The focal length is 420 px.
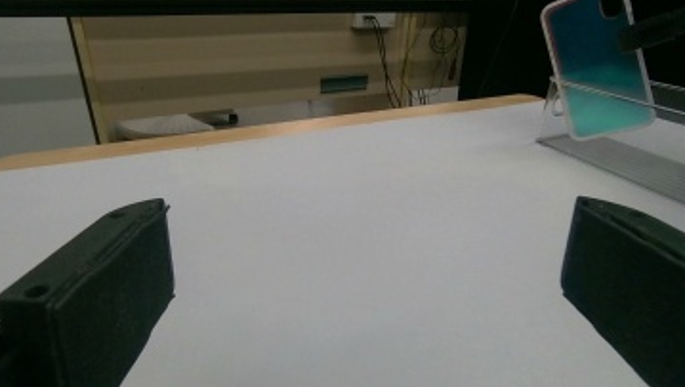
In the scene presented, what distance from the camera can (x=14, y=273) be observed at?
237 mm

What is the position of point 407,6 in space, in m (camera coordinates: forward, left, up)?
(1.283, -0.199, 0.578)

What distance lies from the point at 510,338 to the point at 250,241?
168 millimetres

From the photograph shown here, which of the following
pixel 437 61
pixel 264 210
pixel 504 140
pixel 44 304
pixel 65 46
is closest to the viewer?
pixel 44 304

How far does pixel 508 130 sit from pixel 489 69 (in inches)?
42.13

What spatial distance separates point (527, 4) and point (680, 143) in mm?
1052

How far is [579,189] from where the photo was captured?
0.378 m

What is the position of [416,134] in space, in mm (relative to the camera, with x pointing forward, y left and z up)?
(484, -85, 68)

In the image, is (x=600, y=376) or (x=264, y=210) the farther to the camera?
(x=264, y=210)

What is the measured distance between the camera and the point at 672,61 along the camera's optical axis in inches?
39.17

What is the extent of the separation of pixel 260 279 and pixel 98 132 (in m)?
1.278

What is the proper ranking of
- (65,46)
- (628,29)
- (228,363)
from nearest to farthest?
1. (228,363)
2. (628,29)
3. (65,46)

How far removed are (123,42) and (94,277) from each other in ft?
4.528

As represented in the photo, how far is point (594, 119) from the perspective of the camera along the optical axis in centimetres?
42.7

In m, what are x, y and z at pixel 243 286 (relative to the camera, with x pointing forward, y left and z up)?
(0.241, 0.058, -0.055)

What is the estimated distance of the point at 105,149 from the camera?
0.449 meters

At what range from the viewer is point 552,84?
44.6 cm

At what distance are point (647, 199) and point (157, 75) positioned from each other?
4.330ft

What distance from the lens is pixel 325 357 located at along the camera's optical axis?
20.1 centimetres

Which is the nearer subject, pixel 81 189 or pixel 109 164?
pixel 81 189

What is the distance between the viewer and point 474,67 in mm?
1526

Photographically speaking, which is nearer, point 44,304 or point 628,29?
point 44,304

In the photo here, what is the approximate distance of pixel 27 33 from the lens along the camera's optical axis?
41.75 inches
